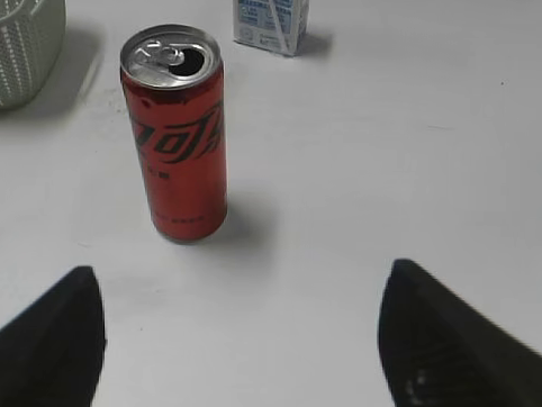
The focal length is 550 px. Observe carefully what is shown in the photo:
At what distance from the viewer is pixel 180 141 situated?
0.955 ft

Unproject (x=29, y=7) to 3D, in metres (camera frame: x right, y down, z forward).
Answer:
(-0.172, -0.140, 0.389)

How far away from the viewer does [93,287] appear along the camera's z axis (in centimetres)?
10.8

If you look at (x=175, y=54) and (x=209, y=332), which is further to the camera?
(x=209, y=332)

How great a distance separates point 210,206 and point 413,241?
13.9cm

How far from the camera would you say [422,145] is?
1.437 ft

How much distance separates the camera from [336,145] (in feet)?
1.43

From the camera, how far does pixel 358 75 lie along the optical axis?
1.614 ft

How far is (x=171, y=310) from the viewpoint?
0.34m

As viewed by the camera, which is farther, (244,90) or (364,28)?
(364,28)

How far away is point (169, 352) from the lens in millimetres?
321

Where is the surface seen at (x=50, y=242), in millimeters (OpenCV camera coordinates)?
(-149, 26, 368)

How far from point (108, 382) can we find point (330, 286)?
0.14 meters

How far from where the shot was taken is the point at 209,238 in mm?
374

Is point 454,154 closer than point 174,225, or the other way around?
point 174,225

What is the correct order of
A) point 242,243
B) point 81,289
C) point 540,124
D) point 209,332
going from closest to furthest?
point 81,289 → point 209,332 → point 242,243 → point 540,124

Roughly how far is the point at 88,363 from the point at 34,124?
0.38m

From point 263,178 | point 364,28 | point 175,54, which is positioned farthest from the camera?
point 364,28

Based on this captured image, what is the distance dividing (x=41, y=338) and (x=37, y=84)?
413 mm

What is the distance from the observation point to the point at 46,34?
0.43 metres

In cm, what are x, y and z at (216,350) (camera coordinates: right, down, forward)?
(-3.2, 8.6, 32.3)

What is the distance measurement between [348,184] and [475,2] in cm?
29.3

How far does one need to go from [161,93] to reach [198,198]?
0.09 m
